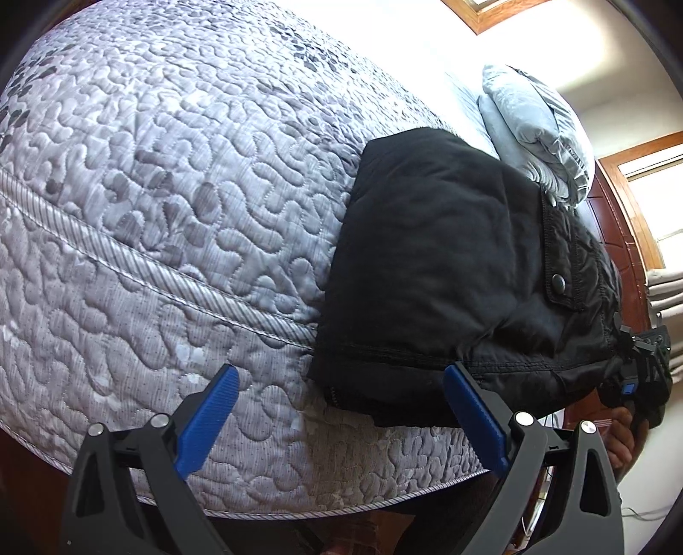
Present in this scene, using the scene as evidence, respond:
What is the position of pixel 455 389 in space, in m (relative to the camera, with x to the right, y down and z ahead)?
(0.048, 0.041, 0.098)

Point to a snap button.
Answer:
[557, 281]

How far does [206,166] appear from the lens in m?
0.154

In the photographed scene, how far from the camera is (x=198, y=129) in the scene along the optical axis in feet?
0.505

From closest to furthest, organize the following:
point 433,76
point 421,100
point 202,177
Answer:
point 202,177 → point 421,100 → point 433,76

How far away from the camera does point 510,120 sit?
755mm

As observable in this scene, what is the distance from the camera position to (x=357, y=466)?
0.184m

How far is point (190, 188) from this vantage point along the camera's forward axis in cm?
14.5

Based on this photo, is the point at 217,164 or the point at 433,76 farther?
the point at 433,76

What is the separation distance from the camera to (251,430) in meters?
0.144

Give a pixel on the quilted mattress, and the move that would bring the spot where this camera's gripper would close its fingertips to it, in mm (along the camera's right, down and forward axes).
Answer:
(170, 192), offset (-110, -99, 5)

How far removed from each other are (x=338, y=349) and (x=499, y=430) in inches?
4.21

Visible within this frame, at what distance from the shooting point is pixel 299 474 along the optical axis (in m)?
0.155

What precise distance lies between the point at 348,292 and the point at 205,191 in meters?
0.118

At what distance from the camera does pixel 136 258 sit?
12.0cm

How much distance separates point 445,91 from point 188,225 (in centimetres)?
102.9

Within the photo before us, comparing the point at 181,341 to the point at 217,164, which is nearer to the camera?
the point at 181,341

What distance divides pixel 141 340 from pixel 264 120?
20.3 cm

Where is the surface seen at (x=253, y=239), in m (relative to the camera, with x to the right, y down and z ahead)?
(-0.059, -0.035, 0.169)
